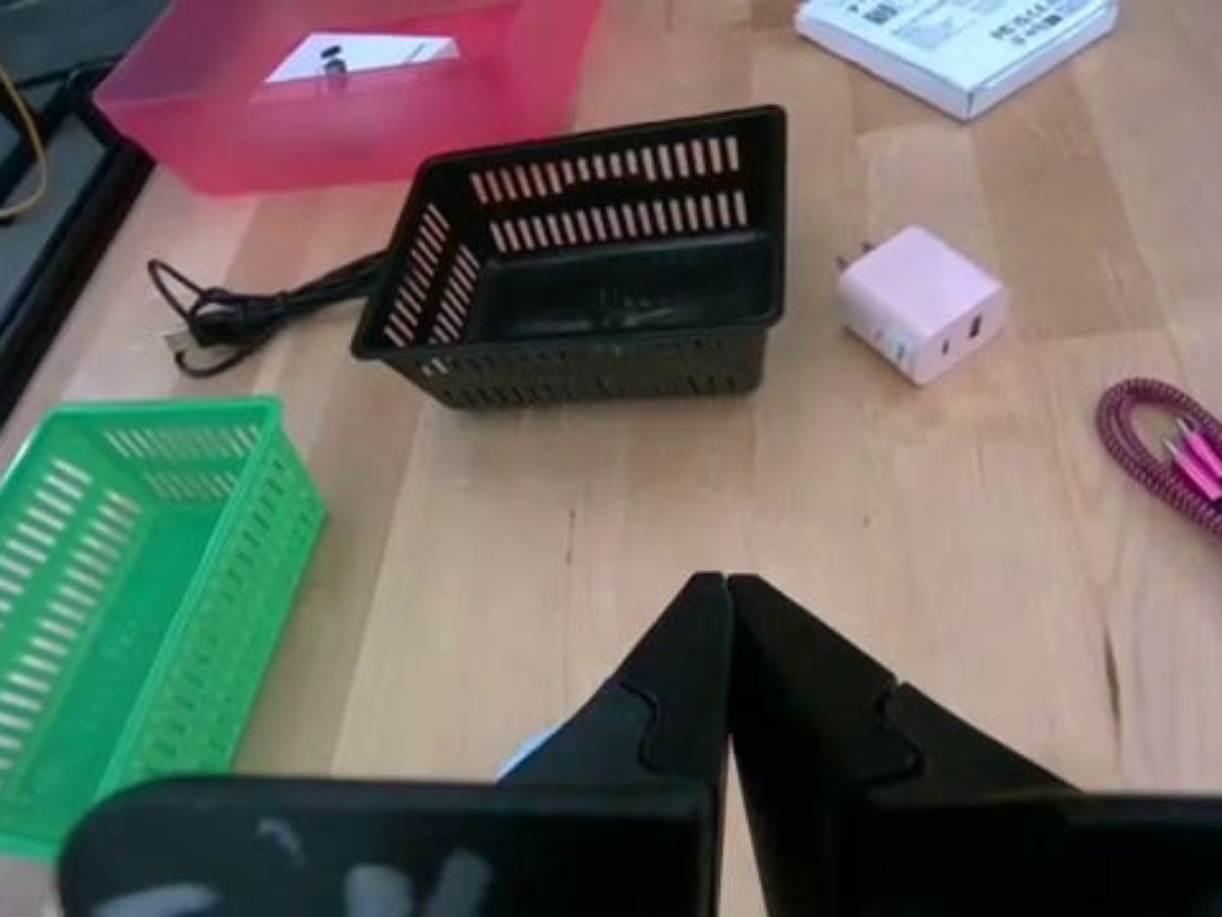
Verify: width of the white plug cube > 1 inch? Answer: yes
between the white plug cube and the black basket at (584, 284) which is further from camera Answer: the black basket
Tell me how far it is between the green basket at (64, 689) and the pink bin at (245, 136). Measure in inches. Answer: 11 inches
